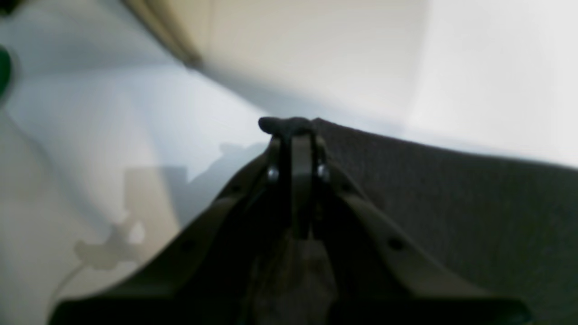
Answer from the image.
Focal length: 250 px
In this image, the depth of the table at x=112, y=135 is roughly 19.8 cm.
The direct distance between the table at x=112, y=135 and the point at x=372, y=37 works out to 22.4 cm.
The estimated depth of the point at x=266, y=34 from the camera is 19.7 cm.
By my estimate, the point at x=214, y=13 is 19.8 cm from the camera.
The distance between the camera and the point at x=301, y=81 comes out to 19.6 cm.
